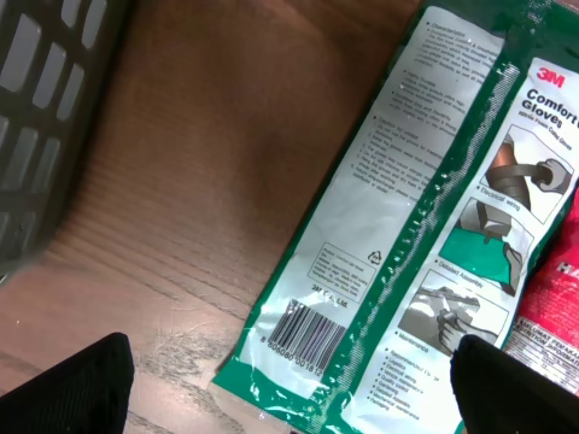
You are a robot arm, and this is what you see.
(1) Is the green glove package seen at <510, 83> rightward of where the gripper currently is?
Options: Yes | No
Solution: Yes
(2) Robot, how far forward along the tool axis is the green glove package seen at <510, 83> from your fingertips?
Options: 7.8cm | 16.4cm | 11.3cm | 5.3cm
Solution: 16.4cm
